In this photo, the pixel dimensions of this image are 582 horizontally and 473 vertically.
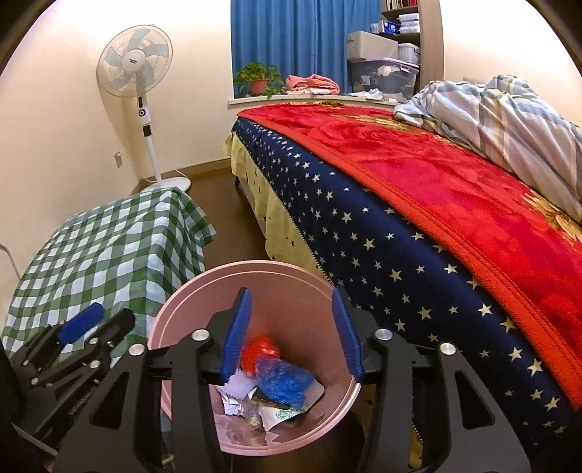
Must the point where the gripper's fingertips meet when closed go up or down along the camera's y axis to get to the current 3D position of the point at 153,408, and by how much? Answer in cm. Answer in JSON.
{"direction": "down", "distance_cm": 2.2}

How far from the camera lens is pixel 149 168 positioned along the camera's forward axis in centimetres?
128.0

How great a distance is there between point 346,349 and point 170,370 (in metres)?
0.07

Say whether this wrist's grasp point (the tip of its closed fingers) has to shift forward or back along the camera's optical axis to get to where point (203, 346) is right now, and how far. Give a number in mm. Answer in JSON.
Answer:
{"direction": "back", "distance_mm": 59}

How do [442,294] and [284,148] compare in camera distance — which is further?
[284,148]

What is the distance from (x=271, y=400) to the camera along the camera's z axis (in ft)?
0.98

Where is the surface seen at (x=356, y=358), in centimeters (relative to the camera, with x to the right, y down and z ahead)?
(2.3, 4.2, 6.8)

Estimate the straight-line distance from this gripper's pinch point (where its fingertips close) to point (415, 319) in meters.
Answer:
0.10

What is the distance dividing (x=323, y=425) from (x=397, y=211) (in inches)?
7.99

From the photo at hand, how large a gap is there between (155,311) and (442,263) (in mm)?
311

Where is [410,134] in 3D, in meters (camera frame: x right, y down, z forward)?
(0.265, -0.230, 0.403)

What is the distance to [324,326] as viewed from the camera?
0.29m

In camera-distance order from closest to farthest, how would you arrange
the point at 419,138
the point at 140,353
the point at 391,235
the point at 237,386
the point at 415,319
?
1. the point at 140,353
2. the point at 415,319
3. the point at 391,235
4. the point at 237,386
5. the point at 419,138

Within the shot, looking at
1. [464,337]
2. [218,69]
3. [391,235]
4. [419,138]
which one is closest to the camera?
[464,337]

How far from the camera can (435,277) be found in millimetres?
131

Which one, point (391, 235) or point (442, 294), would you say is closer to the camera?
point (442, 294)

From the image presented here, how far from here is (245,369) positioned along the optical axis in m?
0.35

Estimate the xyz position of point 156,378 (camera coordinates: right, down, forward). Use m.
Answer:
(-0.050, 0.052, 0.060)

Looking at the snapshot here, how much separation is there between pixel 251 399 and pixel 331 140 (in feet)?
1.46

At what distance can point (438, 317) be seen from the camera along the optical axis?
12.4 cm

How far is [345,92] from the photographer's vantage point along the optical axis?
197.1 cm

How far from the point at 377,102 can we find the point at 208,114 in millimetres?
1382

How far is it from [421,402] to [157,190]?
0.60 meters

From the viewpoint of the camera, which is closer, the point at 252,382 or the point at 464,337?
the point at 464,337

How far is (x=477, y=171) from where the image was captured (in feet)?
0.79

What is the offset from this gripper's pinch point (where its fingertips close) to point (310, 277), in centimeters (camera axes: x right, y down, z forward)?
(2.4, 1.3, 16.2)

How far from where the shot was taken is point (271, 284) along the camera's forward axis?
0.32 metres
